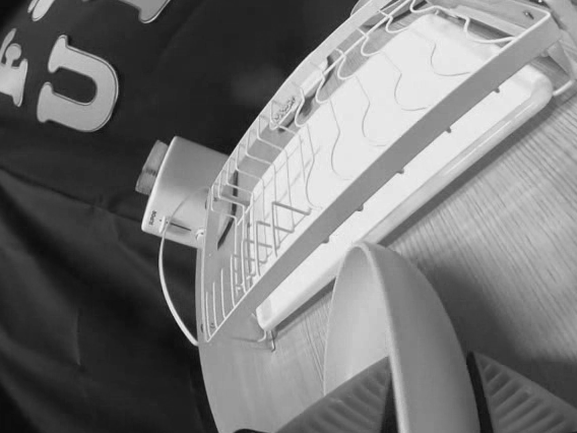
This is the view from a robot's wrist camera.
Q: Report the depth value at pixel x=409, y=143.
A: 14.9 cm.
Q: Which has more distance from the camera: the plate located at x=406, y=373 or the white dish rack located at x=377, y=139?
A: The white dish rack.
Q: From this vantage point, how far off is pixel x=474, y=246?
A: 17.0 cm.
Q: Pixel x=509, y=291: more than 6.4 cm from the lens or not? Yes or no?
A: Yes.
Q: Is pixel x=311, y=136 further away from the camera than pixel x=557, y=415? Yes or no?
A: Yes.
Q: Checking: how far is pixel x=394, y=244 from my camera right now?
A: 23.0 cm.
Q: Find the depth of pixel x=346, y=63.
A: 45.4 cm.
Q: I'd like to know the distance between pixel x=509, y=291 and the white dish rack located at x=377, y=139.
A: 19.9 cm.
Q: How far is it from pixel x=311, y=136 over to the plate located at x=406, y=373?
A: 37.4 cm.
